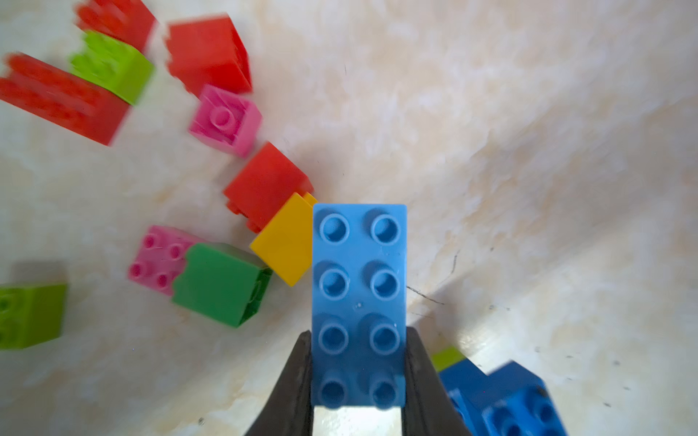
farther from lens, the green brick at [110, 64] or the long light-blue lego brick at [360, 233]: The green brick.
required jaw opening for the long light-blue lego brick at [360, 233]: 3.1 cm.
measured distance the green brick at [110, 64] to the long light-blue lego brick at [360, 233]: 20.2 cm.
